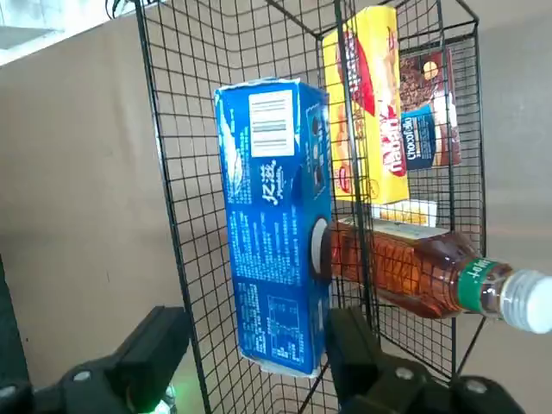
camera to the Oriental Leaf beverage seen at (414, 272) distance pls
11 inches
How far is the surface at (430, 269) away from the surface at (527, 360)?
16 inches
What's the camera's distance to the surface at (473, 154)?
19 inches
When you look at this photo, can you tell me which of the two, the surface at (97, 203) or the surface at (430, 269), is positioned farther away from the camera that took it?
The surface at (97, 203)
